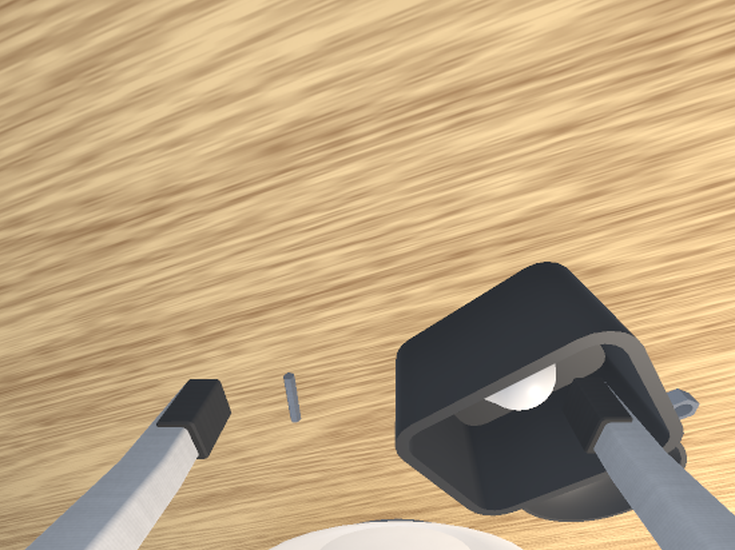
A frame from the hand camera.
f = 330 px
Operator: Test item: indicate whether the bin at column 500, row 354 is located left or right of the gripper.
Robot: From what I can see, right.
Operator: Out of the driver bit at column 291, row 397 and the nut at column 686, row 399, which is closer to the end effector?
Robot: I'd say the driver bit.
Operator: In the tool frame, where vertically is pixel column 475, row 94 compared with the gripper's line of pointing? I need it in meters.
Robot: A correction of 0.081 m up.
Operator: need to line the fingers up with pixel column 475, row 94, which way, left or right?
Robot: Going by the photo, right.
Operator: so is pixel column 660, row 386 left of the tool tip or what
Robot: No
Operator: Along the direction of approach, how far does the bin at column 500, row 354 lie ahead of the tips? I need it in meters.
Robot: About 0.019 m, forward only.
